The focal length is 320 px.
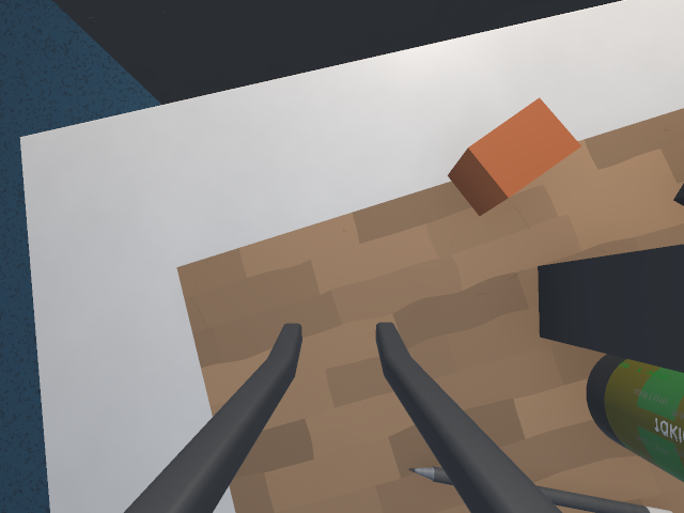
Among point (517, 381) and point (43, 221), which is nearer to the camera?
point (517, 381)

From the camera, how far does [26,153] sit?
236 mm

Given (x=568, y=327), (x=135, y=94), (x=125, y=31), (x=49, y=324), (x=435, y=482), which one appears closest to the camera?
(x=568, y=327)

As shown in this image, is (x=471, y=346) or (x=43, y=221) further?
(x=43, y=221)

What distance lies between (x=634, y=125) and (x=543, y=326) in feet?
0.484

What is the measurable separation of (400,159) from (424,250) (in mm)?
65

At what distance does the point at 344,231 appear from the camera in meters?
0.215

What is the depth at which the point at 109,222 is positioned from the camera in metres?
0.226

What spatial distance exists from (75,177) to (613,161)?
1.216ft

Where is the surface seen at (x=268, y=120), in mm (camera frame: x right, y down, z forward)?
(-52, -97, 228)

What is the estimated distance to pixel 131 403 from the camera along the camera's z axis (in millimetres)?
211

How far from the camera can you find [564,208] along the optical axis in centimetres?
20.8

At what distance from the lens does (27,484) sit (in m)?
0.897

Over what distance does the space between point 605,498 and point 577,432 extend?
39 mm

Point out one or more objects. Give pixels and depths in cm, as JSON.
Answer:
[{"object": "block", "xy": [512, 156], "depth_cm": 17.2}, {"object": "pen", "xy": [559, 497], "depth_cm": 18.3}, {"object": "box", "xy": [618, 305], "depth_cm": 14.0}]

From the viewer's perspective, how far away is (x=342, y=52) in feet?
1.491

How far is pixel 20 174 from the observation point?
39.58 inches

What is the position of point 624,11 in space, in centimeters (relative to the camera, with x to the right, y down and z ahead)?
(19.6, -17.0, 22.2)
